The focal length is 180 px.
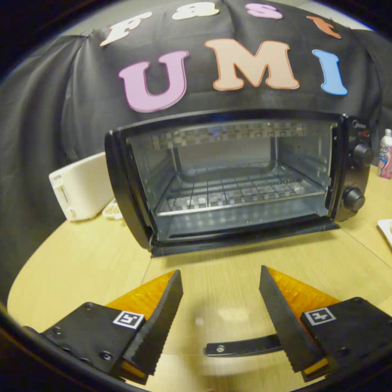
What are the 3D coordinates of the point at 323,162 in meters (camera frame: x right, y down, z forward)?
(0.187, -0.061, 0.212)

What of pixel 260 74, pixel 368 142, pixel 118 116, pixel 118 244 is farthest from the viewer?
pixel 118 116

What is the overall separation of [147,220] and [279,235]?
174 millimetres

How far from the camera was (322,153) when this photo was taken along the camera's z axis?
0.210 metres

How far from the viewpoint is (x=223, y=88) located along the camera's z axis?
1.823 feet

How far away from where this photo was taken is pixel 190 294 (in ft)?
0.581

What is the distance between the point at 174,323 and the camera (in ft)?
0.460

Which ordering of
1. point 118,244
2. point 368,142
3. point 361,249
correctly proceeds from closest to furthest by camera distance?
point 368,142 < point 361,249 < point 118,244

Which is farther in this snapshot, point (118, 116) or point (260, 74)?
point (118, 116)

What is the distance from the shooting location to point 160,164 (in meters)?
0.281

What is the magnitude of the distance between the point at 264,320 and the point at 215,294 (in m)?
0.065

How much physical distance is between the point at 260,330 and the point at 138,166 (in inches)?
9.44

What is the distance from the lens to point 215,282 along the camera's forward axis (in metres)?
0.187

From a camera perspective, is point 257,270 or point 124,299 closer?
point 124,299

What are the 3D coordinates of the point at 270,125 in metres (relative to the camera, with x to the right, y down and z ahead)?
(0.077, -0.089, 0.166)

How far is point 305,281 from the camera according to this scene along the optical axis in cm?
15.7

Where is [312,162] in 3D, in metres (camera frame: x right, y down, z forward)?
(0.191, -0.067, 0.247)

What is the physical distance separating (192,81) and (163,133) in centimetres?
57.6

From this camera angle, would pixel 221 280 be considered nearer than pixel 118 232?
Yes

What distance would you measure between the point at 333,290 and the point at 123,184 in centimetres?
28.0

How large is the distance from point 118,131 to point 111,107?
0.649 metres

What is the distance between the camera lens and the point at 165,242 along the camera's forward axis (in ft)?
0.771

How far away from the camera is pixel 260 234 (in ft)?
0.723
